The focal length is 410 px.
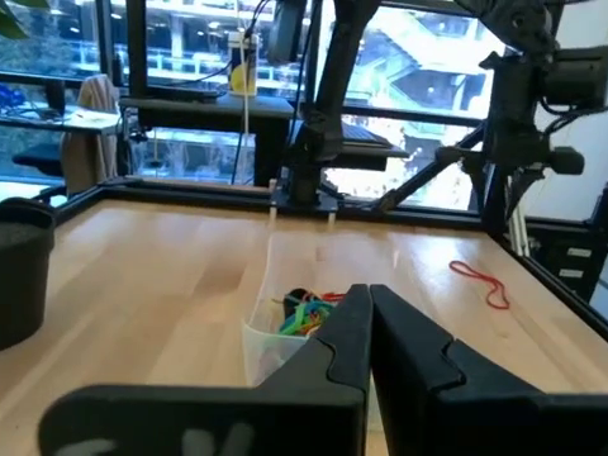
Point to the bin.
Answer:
(271, 332)

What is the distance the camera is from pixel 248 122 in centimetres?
116.9

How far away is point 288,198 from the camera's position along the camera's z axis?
0.78 m

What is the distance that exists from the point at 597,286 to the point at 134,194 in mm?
916

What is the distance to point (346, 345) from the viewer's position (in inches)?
2.78

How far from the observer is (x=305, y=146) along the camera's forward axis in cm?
71.1

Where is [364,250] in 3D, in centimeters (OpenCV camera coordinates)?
(9.5, 3.5, 64.0)

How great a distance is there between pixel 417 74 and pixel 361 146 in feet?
6.70

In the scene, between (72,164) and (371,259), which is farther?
(72,164)

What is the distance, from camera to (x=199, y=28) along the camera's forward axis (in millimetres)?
2787

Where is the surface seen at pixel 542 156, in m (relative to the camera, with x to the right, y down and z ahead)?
(0.301, -0.090, 0.503)

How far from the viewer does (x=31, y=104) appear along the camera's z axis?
218.6cm

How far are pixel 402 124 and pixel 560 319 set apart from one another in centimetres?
275.5

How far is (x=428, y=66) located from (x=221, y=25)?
1469 mm

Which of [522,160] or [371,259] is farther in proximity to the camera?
[371,259]

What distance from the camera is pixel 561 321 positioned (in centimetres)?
48.0

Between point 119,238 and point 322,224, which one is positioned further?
point 322,224

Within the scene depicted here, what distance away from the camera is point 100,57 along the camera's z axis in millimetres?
2762
